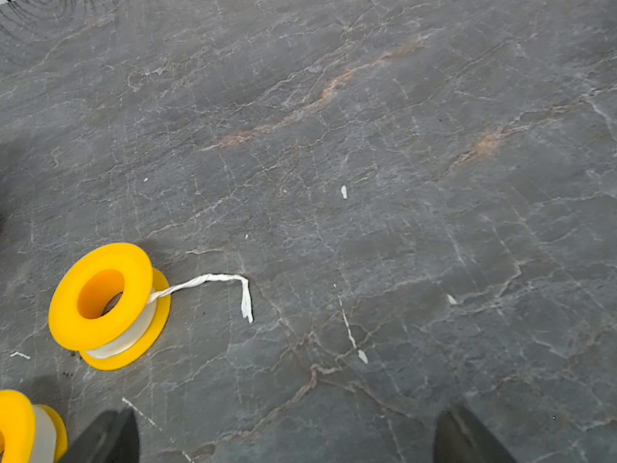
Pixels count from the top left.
Where along the depth axis is the yellow roll at column 114, row 335, counting from the camera? No need to be exact.

Roughly 22 cm.

Jaw opening for the yellow roll at column 114, row 335? No need to be exact.

Roughly 6 cm.

